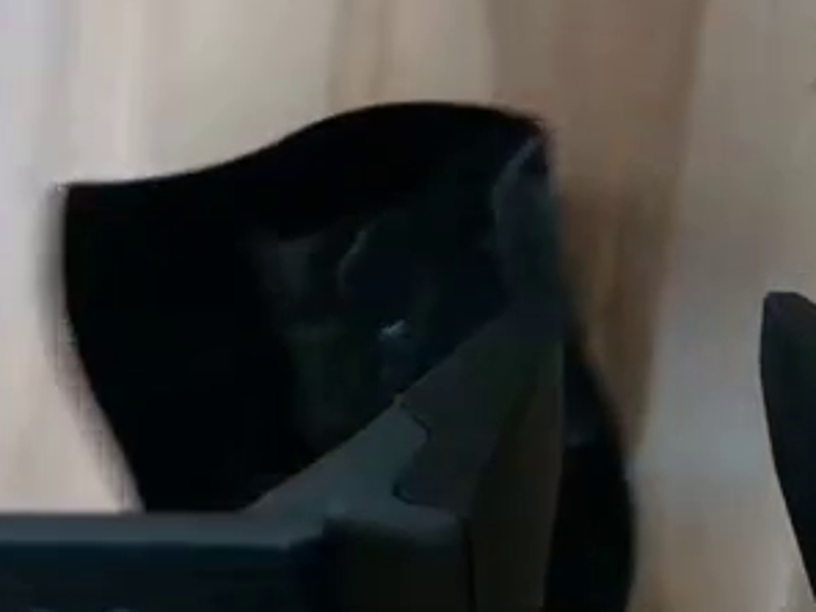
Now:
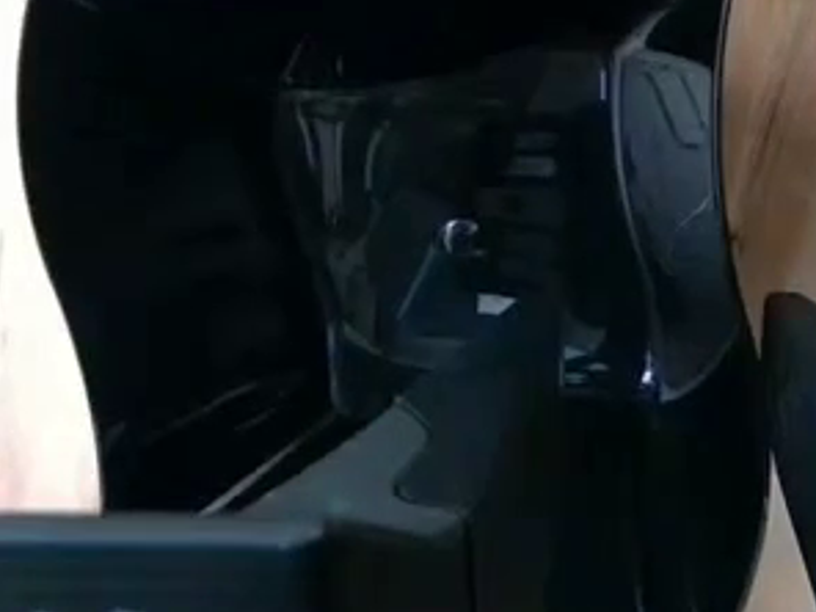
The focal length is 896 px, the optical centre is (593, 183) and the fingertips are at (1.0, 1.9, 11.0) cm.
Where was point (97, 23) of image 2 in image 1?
[106, 223]
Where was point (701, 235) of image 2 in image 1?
[564, 318]
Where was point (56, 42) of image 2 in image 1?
[79, 241]
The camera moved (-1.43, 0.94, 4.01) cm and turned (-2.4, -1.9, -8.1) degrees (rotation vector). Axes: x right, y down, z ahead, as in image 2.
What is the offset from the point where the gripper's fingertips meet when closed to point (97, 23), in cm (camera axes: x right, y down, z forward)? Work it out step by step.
Match in image 1: (106, 223)
Lens distortion: small
Corrected for the turn = (106, 223) rotated by (2.4, 1.9, 8.1) degrees = (145, 119)
Parallax in y = 119 - 23 = 96 px
Pixels from centre = 119 - 183 = -64 px
Depth = (focal length · move down - pixels from centre · move ahead) / parallax = (896 · 0.94 - (-64) · 4.01) / 96 = (842.24 - (-256.64)) / 96 = 1098.88 / 96 = 11.4 cm
Right of the camera = (x - centre x) · depth / focal length = (97 - 593) · 11.4 / 896 = -6.3 cm
Down from the camera = (y - centre y) · depth / focal length = (23 - 183) · 11.4 / 896 = -2.0 cm
From the fingertips = (right, down, depth) - fingertips = (-6.3, -2.0, 11.4) - (1.0, 1.9, 11.0) = (-7.3, -3.9, 0.4) cm
Between the fingers? no
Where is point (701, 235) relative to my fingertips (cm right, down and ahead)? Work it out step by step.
Match in image 1: (564, 318)
Lens distortion: small
Corrected for the turn = (564, 318) rotated by (2.4, 1.9, 8.1) degrees = (578, 277)
Parallax in x = 578 - 701 = -123 px
Pixels from centre = 578 - 593 = -15 px
Depth = (focal length · move right - pixels from centre · move ahead) / parallax = (896 · (-1.43) - (-15) · 4.01) / (-123) = (-1281.28 - (-60.15)) / (-123) = -1221.13 / (-123) = 9.9 cm
Right of the camera = (x - centre x) · depth / focal length = (701 - 593) · 9.9 / 896 = 1.2 cm
Down from the camera = (y - centre y) · depth / focal length = (235 - 183) · 9.9 / 896 = 0.6 cm
From the fingertips = (right, down, depth) - fingertips = (1.2, 0.6, 9.9) - (1.0, 1.9, 11.0) = (0.2, -1.3, -1.1) cm
Between the fingers? maybe
